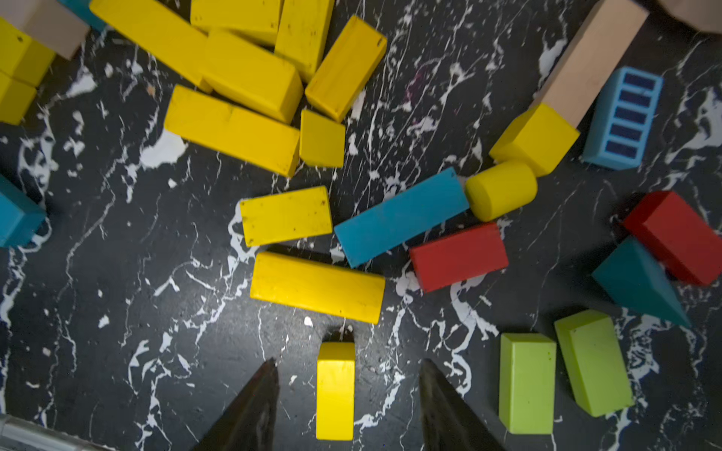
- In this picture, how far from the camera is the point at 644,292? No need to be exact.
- 155 mm.
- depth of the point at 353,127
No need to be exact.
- 185 mm.
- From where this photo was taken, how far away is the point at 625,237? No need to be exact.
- 185 mm.
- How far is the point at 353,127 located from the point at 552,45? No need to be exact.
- 155 mm.
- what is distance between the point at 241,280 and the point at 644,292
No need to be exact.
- 264 mm.
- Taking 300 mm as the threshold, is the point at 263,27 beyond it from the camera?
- No.
